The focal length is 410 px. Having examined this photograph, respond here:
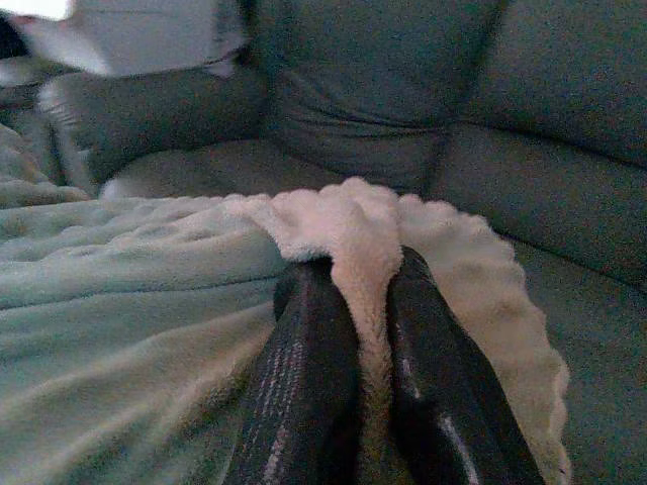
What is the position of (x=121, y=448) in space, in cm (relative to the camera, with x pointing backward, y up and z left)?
(-7.3, -3.8, 3.6)

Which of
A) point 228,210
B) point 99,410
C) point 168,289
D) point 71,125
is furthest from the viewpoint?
point 71,125

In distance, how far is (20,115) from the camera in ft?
3.049

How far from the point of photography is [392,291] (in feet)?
0.229

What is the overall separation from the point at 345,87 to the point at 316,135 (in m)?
0.135

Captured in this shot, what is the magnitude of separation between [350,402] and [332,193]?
0.085 m

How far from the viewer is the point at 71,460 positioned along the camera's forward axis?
0.070m

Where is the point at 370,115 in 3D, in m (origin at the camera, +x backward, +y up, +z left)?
(-0.981, 0.294, -0.114)

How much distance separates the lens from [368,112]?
98.1 centimetres

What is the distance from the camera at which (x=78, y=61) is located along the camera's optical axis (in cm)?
89.4

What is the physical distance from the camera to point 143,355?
0.283 ft

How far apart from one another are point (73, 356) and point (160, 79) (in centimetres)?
99.1

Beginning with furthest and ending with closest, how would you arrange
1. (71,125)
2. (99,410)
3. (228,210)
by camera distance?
(71,125), (228,210), (99,410)

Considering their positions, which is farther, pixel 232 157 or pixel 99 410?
pixel 232 157

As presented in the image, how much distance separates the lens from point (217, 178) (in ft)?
2.866

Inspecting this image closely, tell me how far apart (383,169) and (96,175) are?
2.106 ft

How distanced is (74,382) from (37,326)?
22 mm

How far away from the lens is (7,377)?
86 millimetres

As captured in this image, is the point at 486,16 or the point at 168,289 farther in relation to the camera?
the point at 486,16

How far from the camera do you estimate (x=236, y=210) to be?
12.8cm

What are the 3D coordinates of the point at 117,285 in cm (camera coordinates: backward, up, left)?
(-9.9, -1.2, 5.0)

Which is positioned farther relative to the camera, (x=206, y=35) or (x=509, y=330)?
(x=206, y=35)
